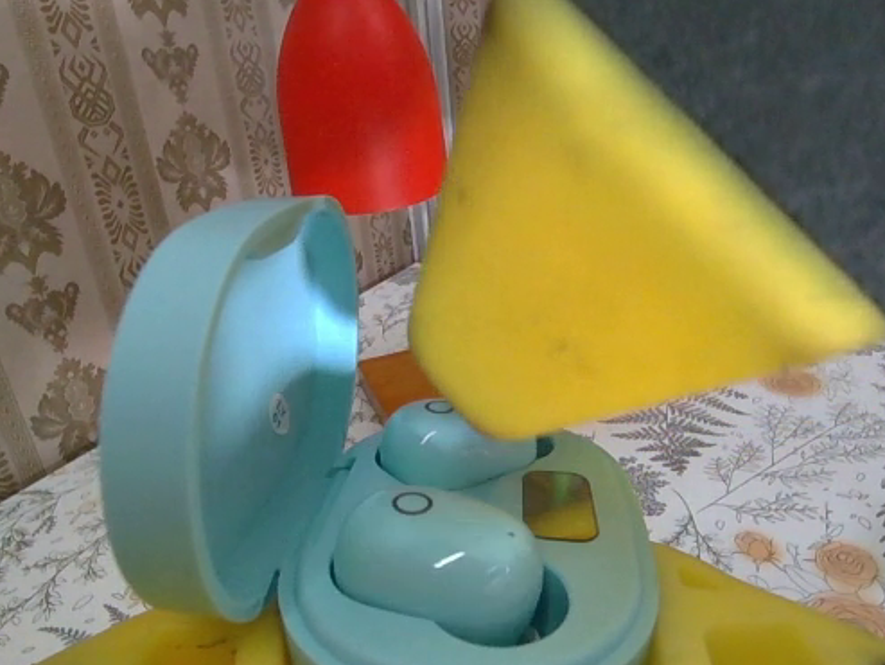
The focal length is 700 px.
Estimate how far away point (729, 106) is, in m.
0.04
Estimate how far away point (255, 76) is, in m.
0.57
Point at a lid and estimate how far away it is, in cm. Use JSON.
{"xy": [230, 383], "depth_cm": 7.0}
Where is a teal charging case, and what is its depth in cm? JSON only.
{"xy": [234, 486], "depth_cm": 6.9}
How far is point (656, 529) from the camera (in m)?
0.36
